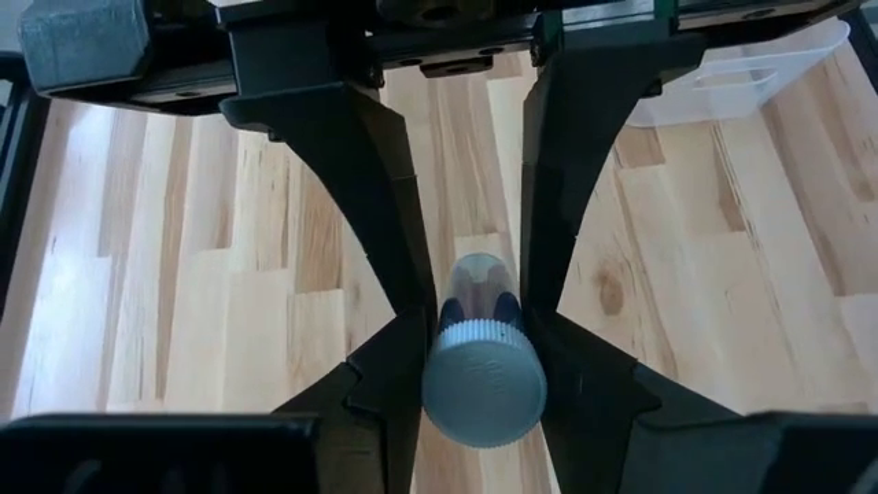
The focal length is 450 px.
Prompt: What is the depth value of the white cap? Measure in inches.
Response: 3.4 inches

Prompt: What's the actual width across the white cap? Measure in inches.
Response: 0.9 inches

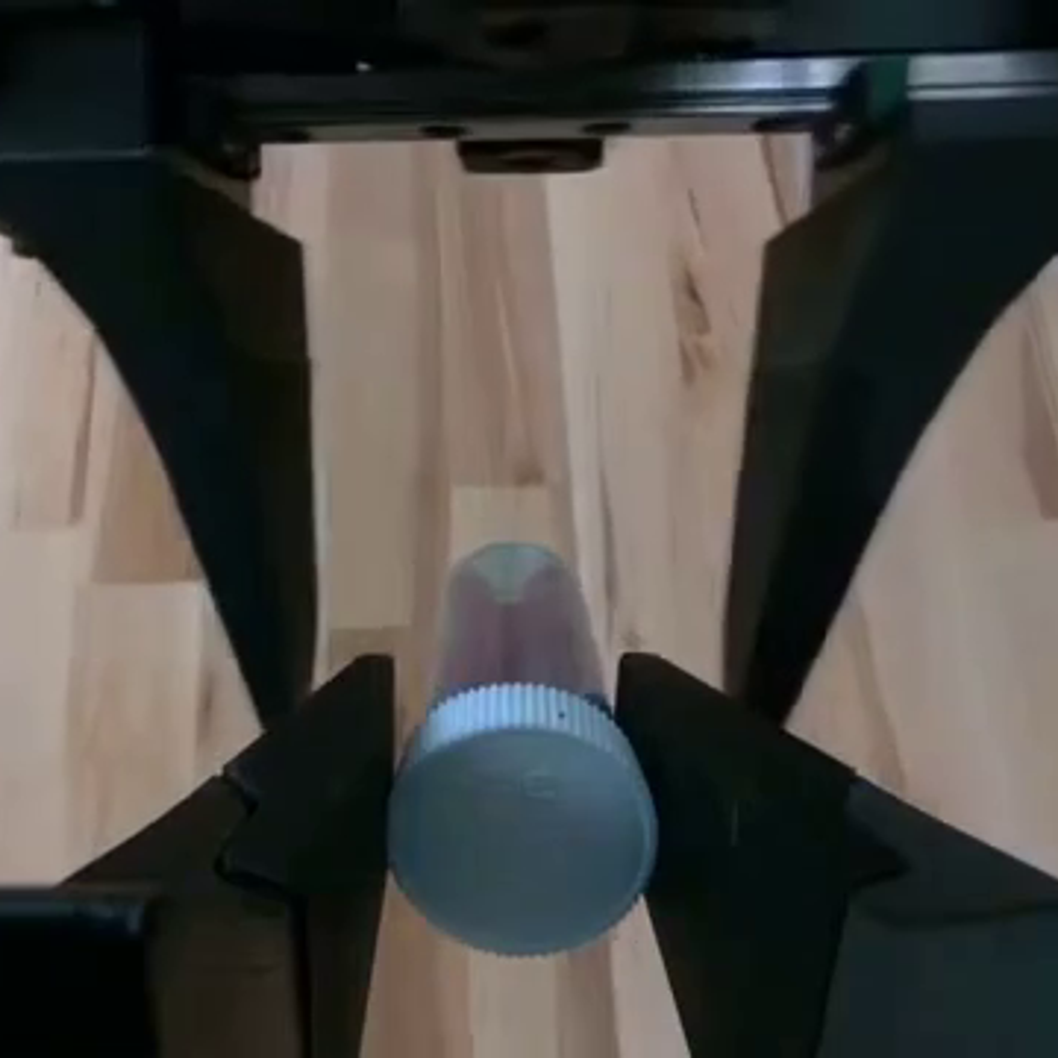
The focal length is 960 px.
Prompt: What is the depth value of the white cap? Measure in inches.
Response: 3.5 inches

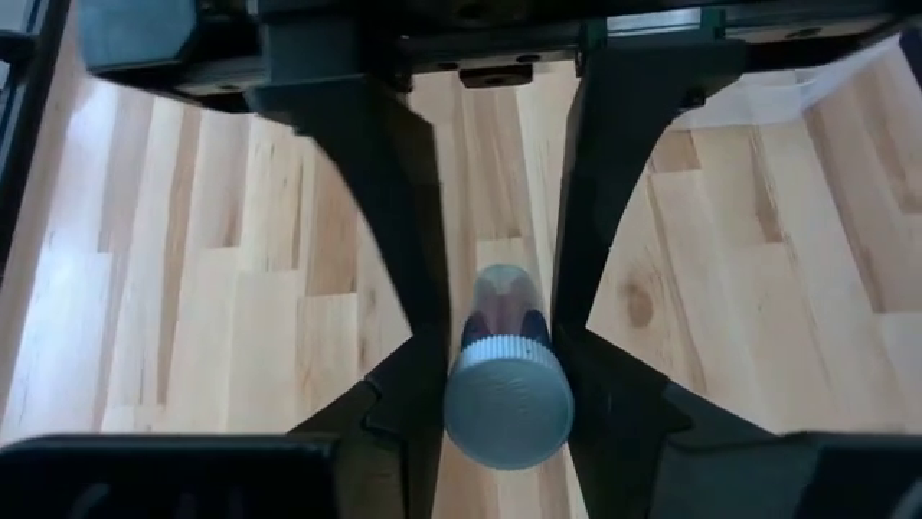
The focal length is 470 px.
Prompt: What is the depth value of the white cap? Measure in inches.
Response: 3.4 inches

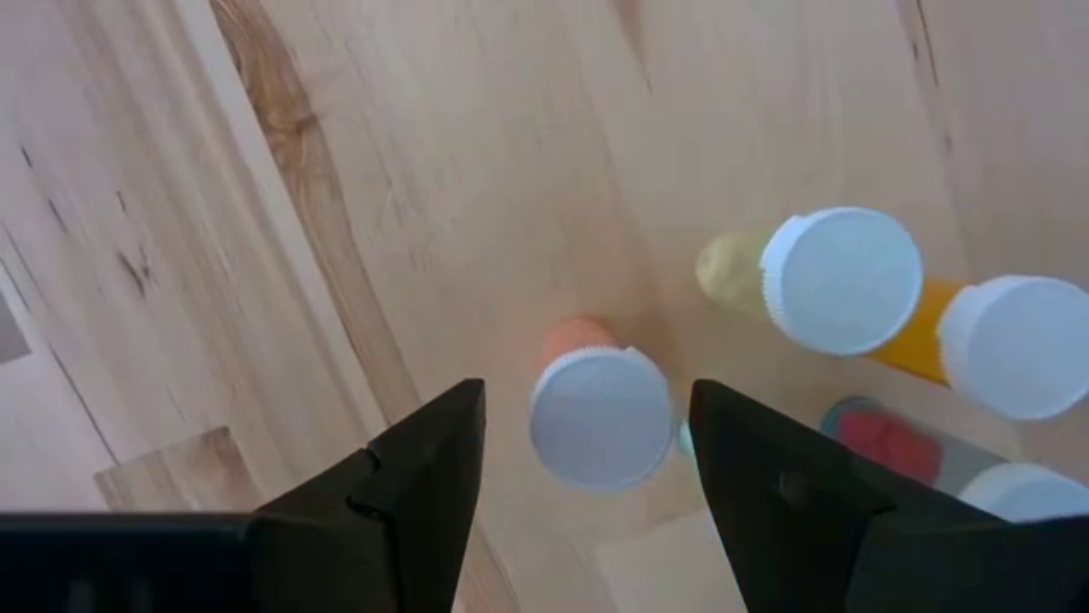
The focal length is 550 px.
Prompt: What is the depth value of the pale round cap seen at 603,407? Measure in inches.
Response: 3.8 inches

